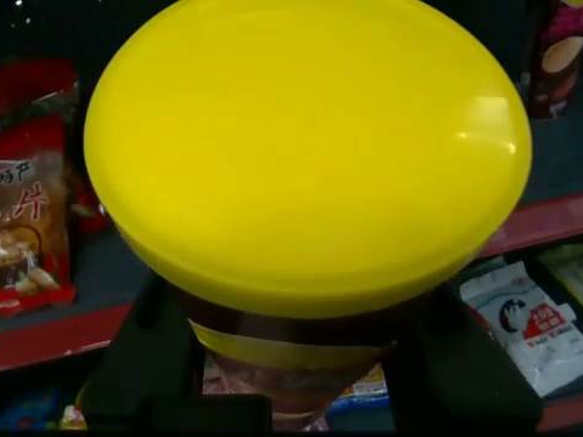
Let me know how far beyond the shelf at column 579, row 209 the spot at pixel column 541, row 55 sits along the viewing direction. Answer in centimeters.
Just about 14.4cm.

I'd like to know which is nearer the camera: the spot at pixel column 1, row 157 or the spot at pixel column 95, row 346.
The spot at pixel column 95, row 346.

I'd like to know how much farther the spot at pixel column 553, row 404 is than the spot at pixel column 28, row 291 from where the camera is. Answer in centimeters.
Roughly 26.4cm.

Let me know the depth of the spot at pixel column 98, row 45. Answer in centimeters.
It's roughly 52.6cm from the lens.

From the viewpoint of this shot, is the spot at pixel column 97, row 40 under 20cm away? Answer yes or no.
No

